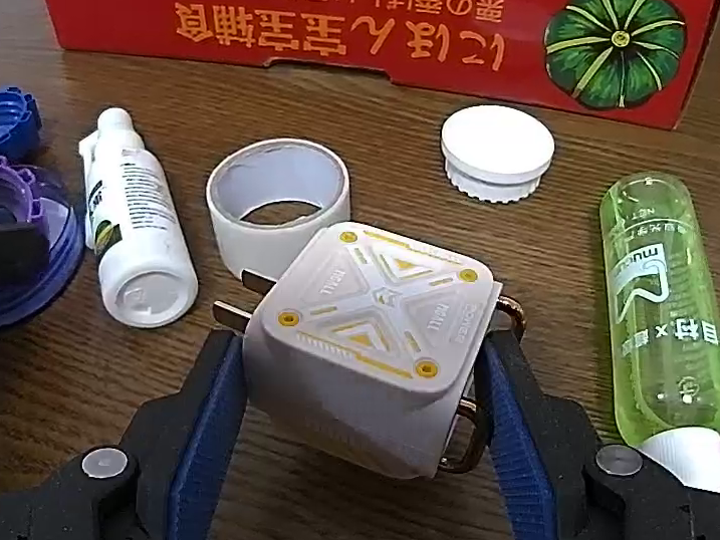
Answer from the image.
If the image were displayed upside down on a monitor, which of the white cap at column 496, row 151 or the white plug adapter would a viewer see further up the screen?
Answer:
the white plug adapter
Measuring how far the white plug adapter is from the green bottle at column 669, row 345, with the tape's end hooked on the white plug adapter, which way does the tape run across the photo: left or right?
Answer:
right
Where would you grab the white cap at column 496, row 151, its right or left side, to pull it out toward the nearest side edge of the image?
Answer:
right
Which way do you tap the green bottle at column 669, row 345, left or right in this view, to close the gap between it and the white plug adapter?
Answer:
left
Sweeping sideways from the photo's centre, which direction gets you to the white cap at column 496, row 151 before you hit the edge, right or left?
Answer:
right
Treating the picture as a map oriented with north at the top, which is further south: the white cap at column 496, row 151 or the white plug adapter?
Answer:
the white plug adapter
